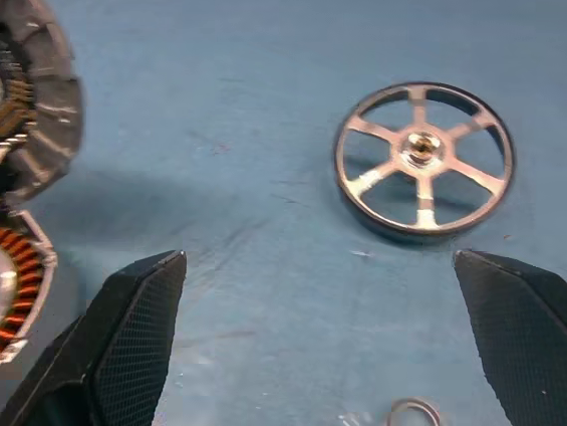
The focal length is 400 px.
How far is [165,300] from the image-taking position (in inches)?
3.43

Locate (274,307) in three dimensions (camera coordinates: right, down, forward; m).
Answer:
(-0.004, 0.042, 0.173)

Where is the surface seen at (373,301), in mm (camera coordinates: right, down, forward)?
(40, 39, 174)

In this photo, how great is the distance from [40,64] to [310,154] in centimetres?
13.9

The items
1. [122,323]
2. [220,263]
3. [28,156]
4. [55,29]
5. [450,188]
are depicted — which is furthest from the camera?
[450,188]

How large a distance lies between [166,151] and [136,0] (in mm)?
215

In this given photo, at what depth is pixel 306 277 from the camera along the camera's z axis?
182 millimetres

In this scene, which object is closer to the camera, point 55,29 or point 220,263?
point 55,29

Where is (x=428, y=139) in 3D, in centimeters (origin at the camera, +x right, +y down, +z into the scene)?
(7.1, -3.6, 19.6)

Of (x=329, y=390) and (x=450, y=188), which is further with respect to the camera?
(x=450, y=188)

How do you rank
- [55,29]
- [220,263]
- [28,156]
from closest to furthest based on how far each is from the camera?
[55,29]
[28,156]
[220,263]

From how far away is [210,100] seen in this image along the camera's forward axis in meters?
0.262

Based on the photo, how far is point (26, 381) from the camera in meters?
0.057

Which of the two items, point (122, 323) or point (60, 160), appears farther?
point (60, 160)

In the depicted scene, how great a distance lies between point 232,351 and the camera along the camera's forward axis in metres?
0.160

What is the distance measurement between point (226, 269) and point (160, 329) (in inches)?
3.95

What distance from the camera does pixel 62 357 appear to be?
2.37 inches

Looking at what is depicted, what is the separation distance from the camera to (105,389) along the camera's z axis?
0.060m

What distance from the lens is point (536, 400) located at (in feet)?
0.232

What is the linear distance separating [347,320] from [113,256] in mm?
114

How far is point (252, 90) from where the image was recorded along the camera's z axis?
268 mm

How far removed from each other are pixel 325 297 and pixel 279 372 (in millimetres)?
38

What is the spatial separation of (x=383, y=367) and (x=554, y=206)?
128mm
